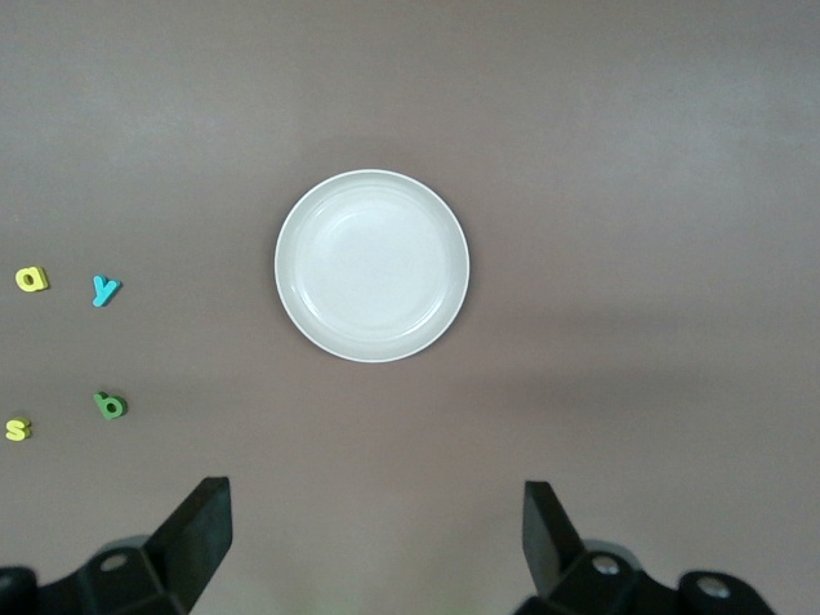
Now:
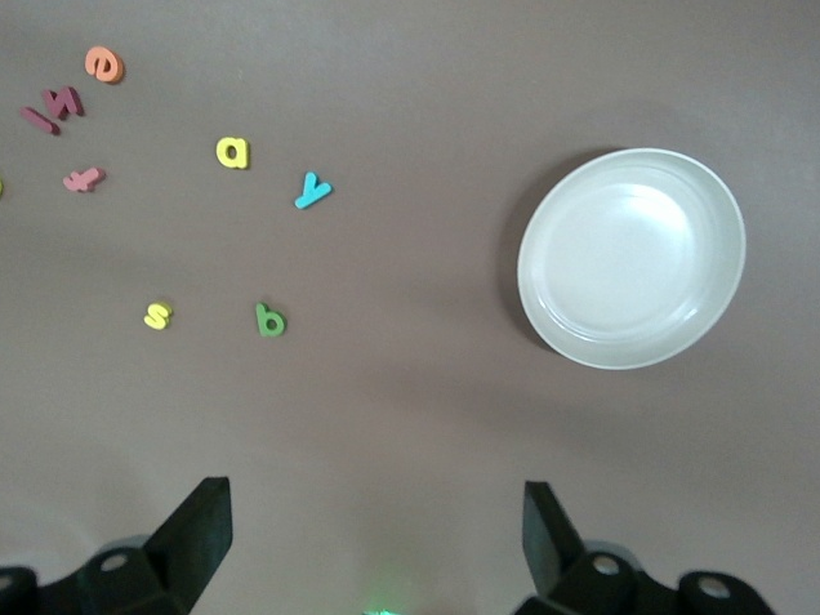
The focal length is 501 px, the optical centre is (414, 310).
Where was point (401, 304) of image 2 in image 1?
[211, 359]
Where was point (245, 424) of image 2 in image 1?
[123, 501]
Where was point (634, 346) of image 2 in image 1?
[414, 333]
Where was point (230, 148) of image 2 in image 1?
[26, 277]
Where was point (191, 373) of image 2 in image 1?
[62, 470]
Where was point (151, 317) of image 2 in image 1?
[11, 432]
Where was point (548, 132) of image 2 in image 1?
[270, 185]
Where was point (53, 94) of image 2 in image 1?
out of view
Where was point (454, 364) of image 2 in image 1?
[275, 395]
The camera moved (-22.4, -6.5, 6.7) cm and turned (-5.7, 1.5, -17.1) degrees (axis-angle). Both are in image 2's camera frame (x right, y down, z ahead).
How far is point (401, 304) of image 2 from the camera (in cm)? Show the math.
In image 1: (211, 359)
Lens distortion: small
Corrected for the turn = (211, 359) rotated by (5.7, -1.5, 17.1) degrees = (197, 246)
Shift in x = 197 - 401 = -204 px
Pixels from centre = 197 - 414 = -217 px
Depth = (focal length * move right - pixels from centre * move ahead) / shift = (501 * (-22.4) - (-217) * 6.7) / (-204) = (-11222.4 - (-1453.9)) / (-204) = -9768.5 / (-204) = 47.9 cm
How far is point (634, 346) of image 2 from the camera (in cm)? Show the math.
In image 1: (414, 333)
Lens distortion: small
Corrected for the turn = (414, 333) rotated by (5.7, -1.5, 17.1) degrees = (402, 281)
Shift in x = 402 - 634 = -232 px
Pixels from centre = 402 - 414 = -12 px
Depth = (focal length * move right - pixels from centre * move ahead) / shift = (501 * (-22.4) - (-12) * 6.7) / (-232) = (-11222.4 - (-80.4)) / (-232) = -11142 / (-232) = 48.0 cm
